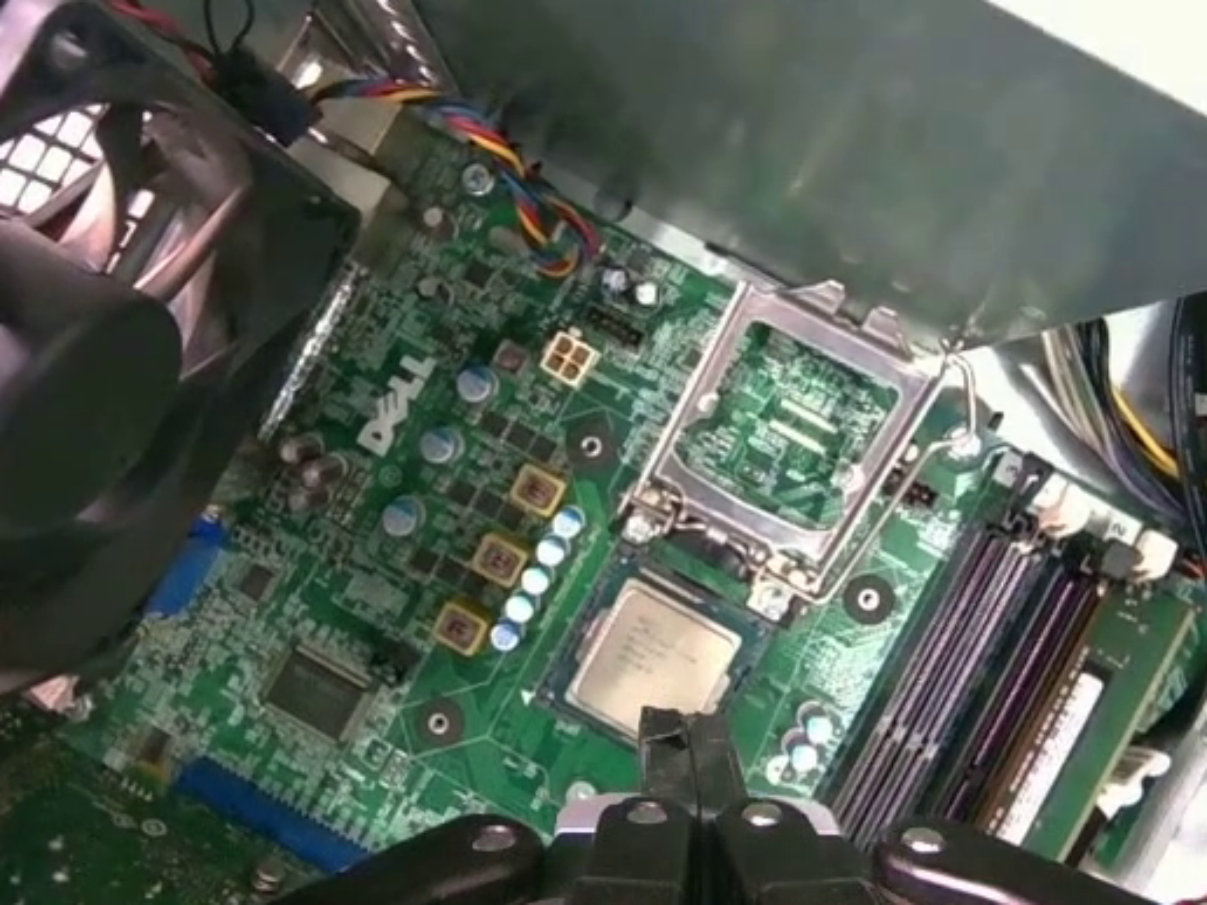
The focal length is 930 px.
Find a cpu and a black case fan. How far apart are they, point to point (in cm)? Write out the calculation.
Cpu: at (653, 658), depth ≈ 21.3 cm
Black case fan: at (57, 328), depth ≈ 11.5 cm
Offset across the image ≈ 10.4 cm
Depth offset = 21.3 − 11.5 = 9.8 cm
Distance = √(offset across the image² + depth offset²) = √(10.4² + 9.8²) = 14.3 cm
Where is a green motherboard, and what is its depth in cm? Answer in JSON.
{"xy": [387, 515], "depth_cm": 21.7}
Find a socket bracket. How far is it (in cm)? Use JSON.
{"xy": [801, 426], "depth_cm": 22.2}
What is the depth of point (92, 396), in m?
0.12
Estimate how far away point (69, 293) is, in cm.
11.8
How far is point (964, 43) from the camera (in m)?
0.09
